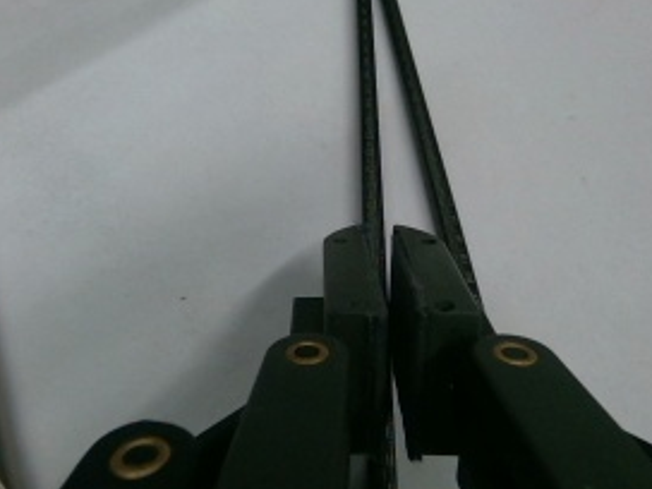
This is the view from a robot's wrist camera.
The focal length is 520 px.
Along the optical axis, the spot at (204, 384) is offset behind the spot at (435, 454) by 2.5 centimeters.
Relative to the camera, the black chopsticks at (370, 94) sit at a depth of 14.0 centimeters.
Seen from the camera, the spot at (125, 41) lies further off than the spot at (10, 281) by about 3.2 centimeters.
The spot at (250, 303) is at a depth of 11.2 centimeters.
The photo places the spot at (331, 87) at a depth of 14.1 centimeters.
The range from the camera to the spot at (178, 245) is 11.6 centimeters.
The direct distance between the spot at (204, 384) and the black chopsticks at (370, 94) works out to 8.5 centimeters.
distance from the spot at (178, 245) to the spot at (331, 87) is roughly 6.0 centimeters
